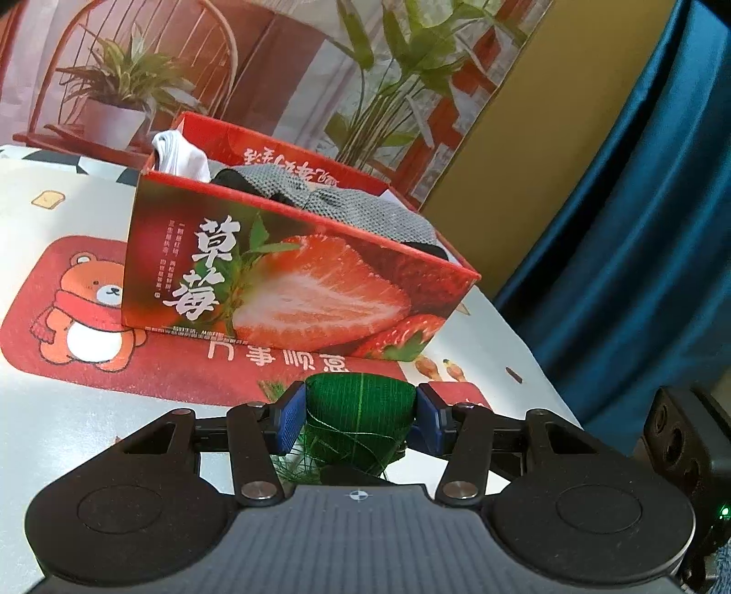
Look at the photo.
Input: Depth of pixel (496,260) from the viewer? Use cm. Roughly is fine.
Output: About 79 centimetres from the camera.
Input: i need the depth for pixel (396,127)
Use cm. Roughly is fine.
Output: Estimated at 64 centimetres.
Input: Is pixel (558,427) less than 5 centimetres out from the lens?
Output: no
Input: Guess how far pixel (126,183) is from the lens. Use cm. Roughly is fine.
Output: The depth is 37 centimetres.
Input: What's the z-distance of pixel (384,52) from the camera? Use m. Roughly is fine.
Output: Roughly 0.52 metres from the viewpoint.
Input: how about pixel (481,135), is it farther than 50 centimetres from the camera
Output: yes
